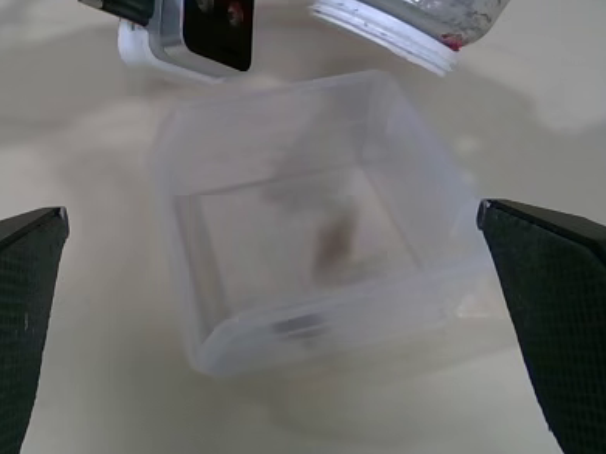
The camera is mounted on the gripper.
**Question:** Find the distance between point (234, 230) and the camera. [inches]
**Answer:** It's 10.3 in away.

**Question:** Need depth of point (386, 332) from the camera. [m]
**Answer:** It's roughly 0.238 m from the lens.

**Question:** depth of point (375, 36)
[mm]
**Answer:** Approximately 159 mm.

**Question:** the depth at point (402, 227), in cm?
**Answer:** Its depth is about 27.2 cm.

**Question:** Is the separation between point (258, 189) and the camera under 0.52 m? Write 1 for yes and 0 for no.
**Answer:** 1

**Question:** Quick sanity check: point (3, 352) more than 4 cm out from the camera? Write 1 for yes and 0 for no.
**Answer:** 1

